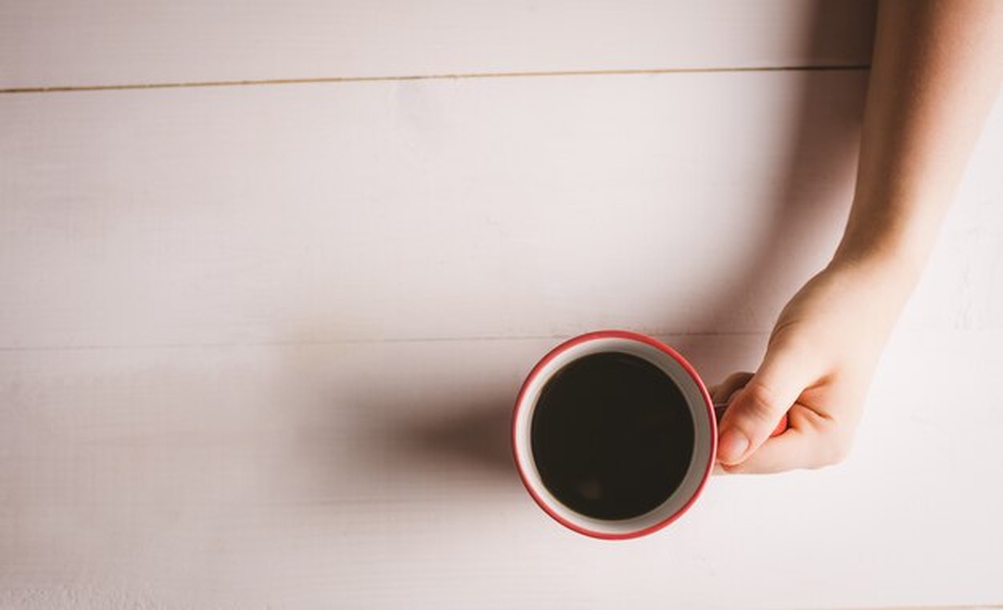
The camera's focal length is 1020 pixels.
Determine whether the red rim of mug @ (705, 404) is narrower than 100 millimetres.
Yes.
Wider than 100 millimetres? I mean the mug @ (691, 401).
No.
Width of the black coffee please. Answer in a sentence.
To fit around the black coffee, the fingers should spread 71 millimetres.
